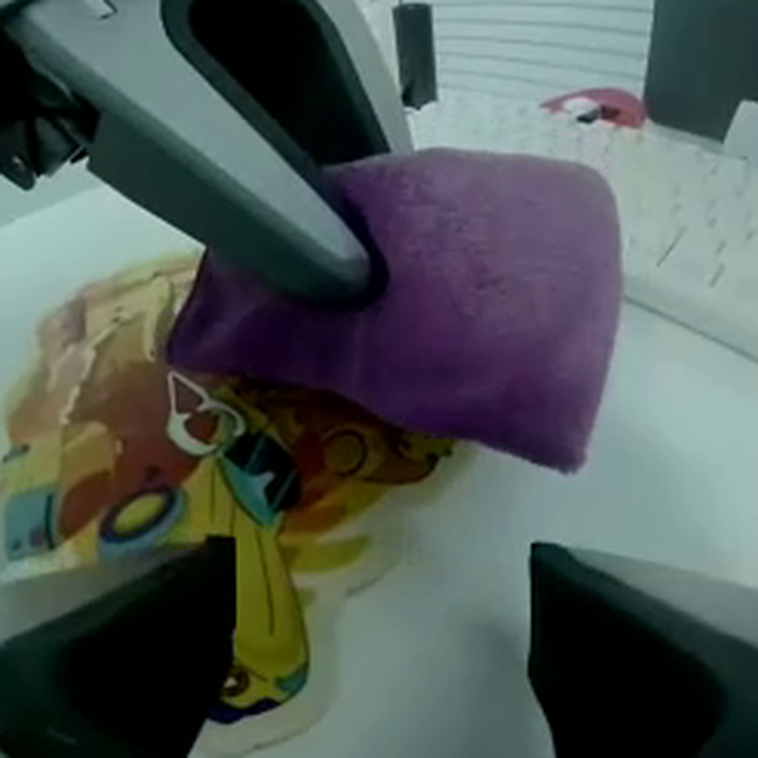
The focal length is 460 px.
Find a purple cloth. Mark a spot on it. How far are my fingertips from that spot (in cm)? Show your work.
Where the fingertips would meet: pixel (337, 533), depth ≈ 10.7 cm
Purple cloth: pixel (467, 299), depth ≈ 11.4 cm
Ahead = object depth - fingertip depth = 11.4 - 10.7 = 0.7 cm
Right of the fingertips ≈ 3.3 cm
Down from the fingertips ≈ -5.7 cm
Distance = √(ahead² + right² + down²) = √(0.7² + 3.3² + (-5.7)²) = 6.6 cm
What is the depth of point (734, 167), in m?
0.215
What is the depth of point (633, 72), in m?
0.394
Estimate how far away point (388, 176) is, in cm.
12.4
